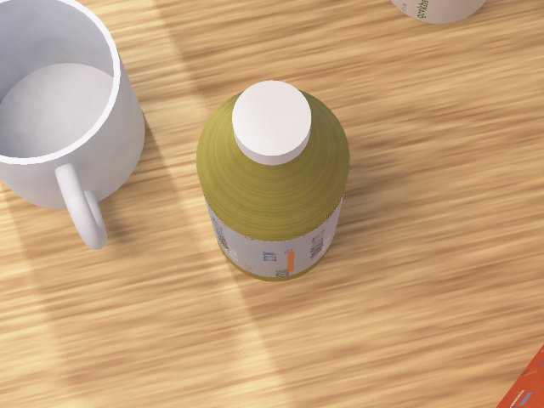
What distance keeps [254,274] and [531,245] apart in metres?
0.152

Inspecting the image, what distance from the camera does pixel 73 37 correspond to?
541mm

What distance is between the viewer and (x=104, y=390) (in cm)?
54.0

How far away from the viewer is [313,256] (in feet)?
1.691

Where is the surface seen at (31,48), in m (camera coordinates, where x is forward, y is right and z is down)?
(0.552, -0.129, -0.084)

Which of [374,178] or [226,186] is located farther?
[374,178]

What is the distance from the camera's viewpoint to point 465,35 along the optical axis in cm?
58.6

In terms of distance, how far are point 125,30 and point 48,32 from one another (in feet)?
0.200

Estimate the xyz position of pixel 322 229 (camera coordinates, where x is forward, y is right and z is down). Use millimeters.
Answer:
(463, 23, 11)

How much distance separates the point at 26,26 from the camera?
527mm

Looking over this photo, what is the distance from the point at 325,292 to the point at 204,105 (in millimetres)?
125

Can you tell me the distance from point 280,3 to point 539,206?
18.6 centimetres

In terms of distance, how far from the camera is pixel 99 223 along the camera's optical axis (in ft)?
1.745

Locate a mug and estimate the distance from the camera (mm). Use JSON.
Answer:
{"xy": [61, 108], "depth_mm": 573}

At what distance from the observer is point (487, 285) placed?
551 mm

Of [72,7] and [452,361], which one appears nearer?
[72,7]

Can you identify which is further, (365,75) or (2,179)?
(365,75)

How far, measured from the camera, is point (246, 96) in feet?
1.281
